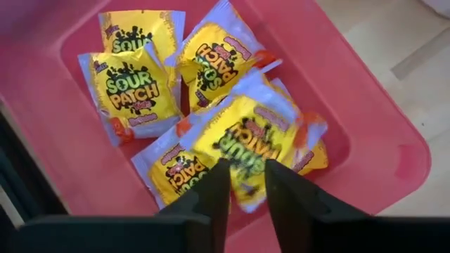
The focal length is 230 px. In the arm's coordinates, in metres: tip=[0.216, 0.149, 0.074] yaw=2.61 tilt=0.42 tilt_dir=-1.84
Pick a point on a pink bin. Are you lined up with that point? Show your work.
Pink bin: pixel (394, 152)
Spot straight below the gripper: (249, 161)
Offset right in the image ≈ 0.111 m
Offset up in the image ≈ 0.004 m
Image right, in the arm's axes = (cos(yaw), sin(yaw)) = (cos(2.61), sin(2.61)) = (-0.862, 0.507)
Image up, in the arm's axes = (-sin(yaw), cos(yaw)) = (-0.507, -0.862)
Move = offset right × image right + offset up × image up = 0.111 × (-0.862, 0.507) + 0.004 × (-0.507, -0.862) = (-0.098, 0.053) m
New position = tip + move = (0.216, 0.149) + (-0.098, 0.053) = (0.118, 0.202) m
Length of the move = √((-0.098)² + 0.053²) = 0.111 m
Lined up (within 0.02 m)? 0.111 ≥ 0.02, so no
